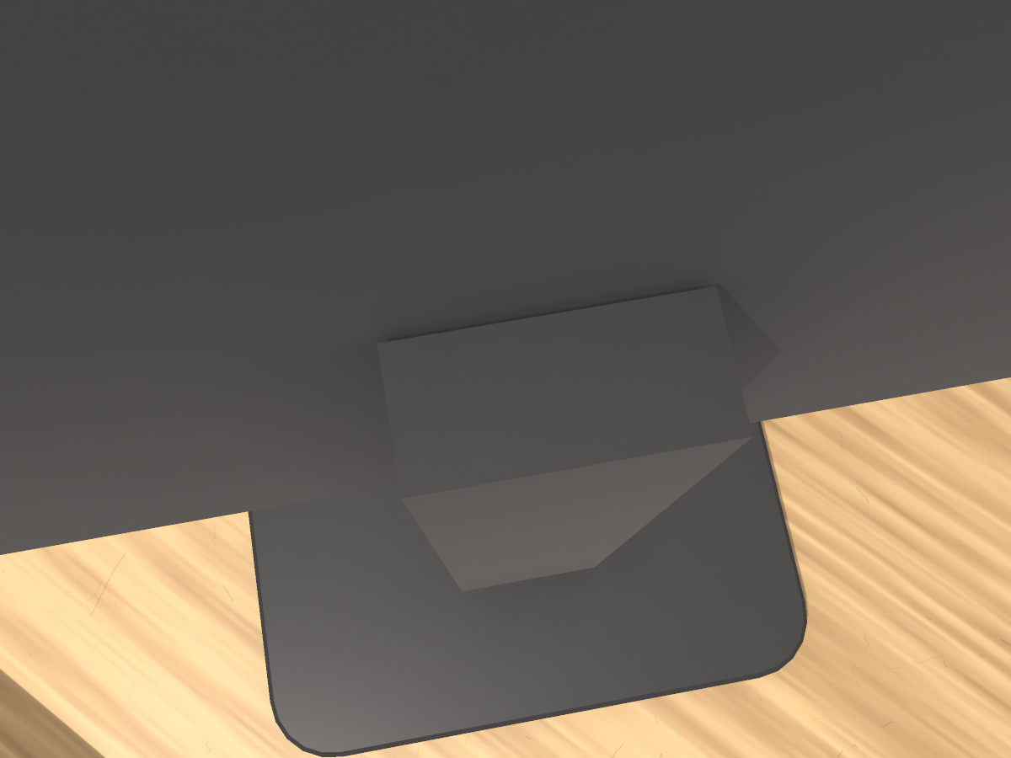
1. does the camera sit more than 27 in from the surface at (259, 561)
Nope.
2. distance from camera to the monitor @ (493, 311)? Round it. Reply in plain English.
Its depth is about 6 in.
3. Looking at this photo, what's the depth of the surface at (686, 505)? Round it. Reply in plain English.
17 in or so.
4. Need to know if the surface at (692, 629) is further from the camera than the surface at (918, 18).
Yep.
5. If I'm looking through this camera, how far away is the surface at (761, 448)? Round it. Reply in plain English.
Somewhere near 17 in.
